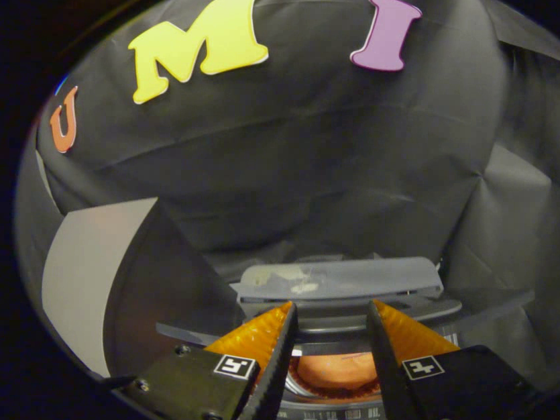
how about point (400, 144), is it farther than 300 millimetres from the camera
Yes
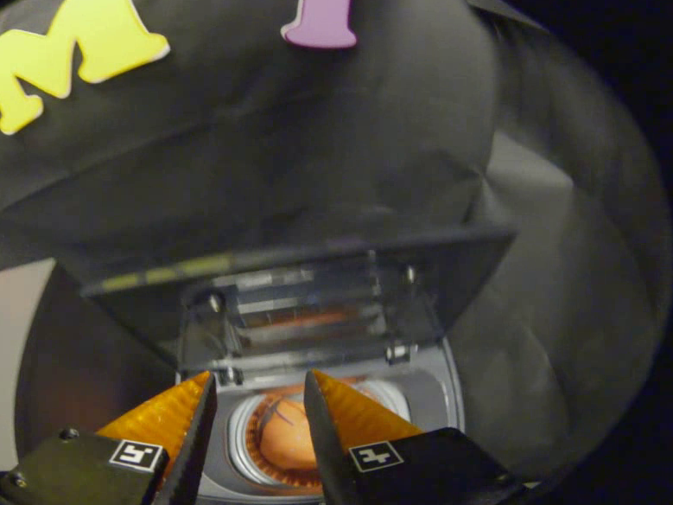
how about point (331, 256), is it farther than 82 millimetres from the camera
Yes
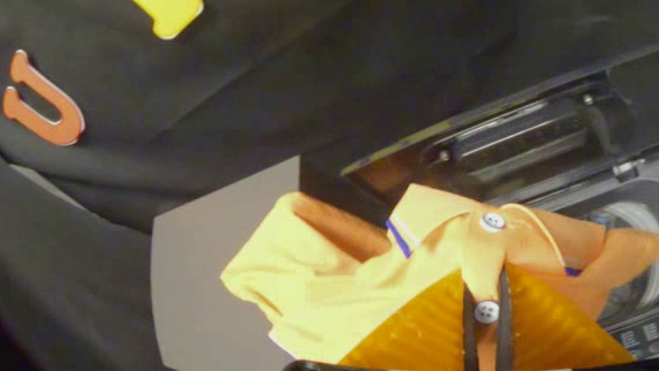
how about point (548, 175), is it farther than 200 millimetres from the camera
Yes
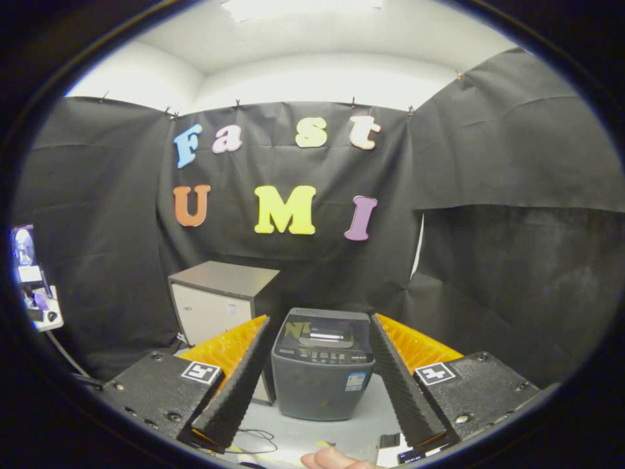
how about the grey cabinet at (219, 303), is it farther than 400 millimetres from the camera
Yes
